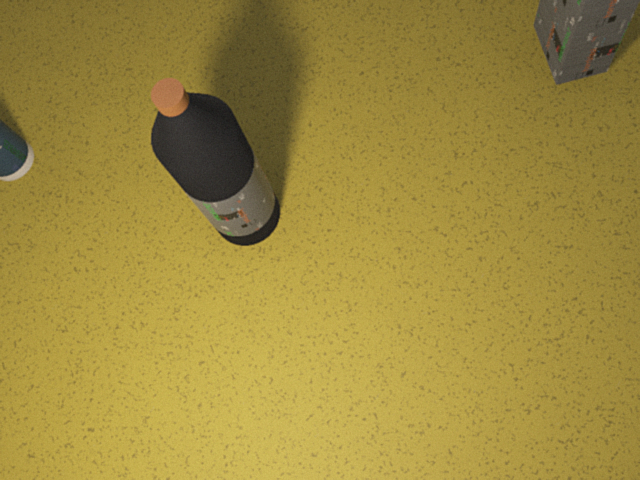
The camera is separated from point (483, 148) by 911 mm.
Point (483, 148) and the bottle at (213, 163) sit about 384 mm from each other.
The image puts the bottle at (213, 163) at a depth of 690 mm.
